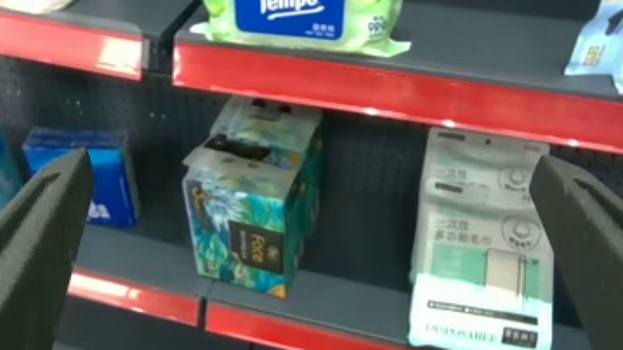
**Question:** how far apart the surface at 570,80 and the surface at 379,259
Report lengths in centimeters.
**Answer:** 42.1 cm.

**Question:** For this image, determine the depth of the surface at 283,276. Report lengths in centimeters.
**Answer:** 74.8 cm.

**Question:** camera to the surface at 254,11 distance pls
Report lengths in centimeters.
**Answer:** 49.8 cm.

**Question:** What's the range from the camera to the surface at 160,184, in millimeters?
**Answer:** 935 mm.

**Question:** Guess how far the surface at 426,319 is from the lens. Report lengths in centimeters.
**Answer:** 72.9 cm.

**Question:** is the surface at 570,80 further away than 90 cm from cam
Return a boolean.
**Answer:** False

